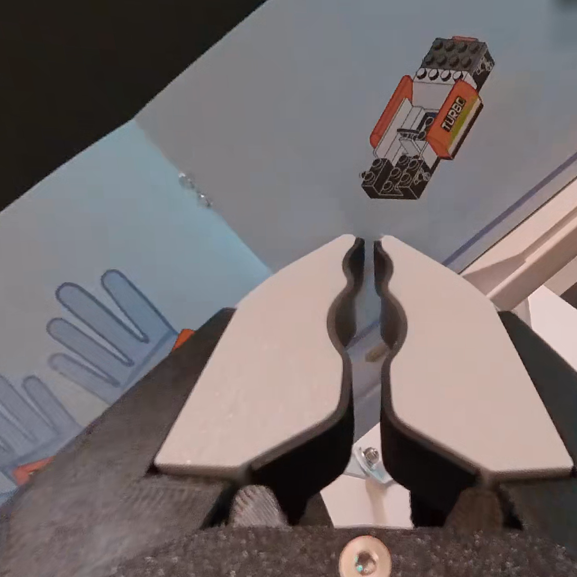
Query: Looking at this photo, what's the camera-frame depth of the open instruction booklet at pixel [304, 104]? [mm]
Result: Estimated at 125 millimetres.
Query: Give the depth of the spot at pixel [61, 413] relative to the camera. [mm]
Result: I'd estimate 148 millimetres.
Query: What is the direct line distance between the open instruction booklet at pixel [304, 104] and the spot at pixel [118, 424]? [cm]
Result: About 9.6 centimetres.
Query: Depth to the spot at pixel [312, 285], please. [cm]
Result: It's roughly 10.3 centimetres from the lens.
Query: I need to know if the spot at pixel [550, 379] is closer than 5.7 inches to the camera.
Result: yes
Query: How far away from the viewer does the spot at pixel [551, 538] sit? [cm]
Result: About 5.1 centimetres from the camera.
